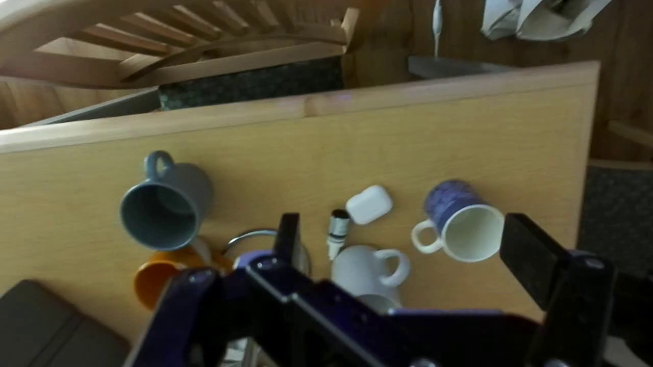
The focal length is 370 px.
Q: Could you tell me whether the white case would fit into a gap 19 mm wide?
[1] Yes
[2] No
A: 2
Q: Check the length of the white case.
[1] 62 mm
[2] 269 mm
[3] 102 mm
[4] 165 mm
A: 1
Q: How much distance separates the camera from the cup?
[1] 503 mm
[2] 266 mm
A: 1
